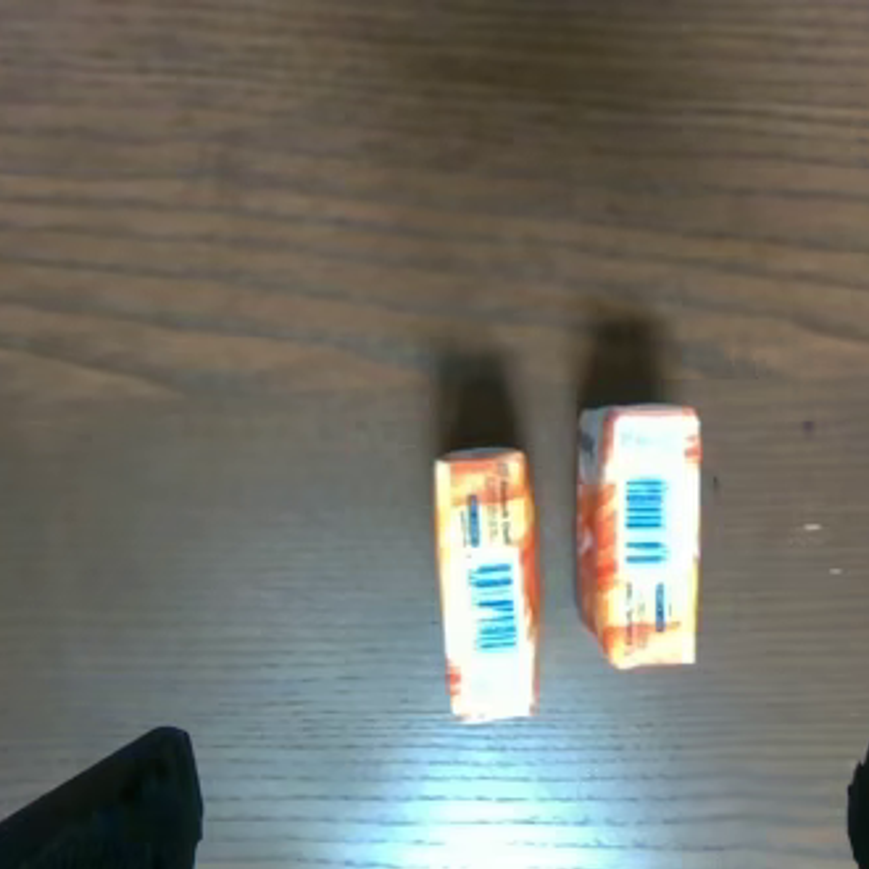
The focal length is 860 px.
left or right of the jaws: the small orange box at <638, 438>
right
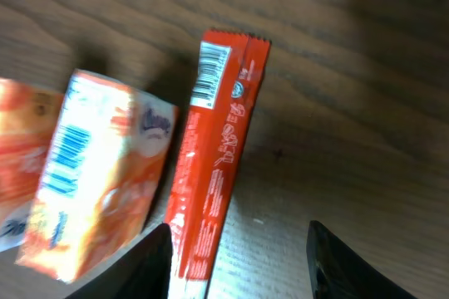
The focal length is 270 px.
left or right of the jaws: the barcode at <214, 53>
left
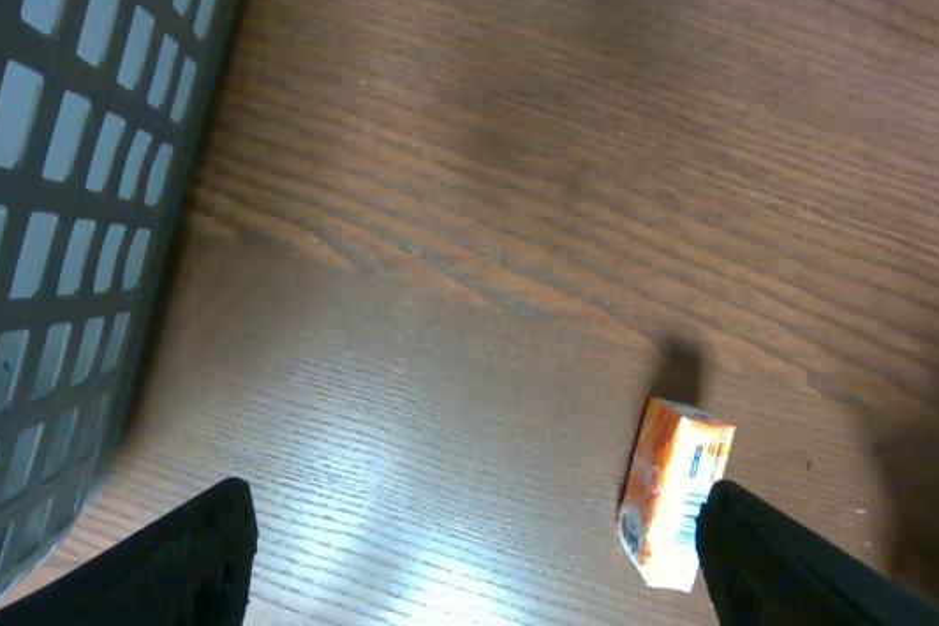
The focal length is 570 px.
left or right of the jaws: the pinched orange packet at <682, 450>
right
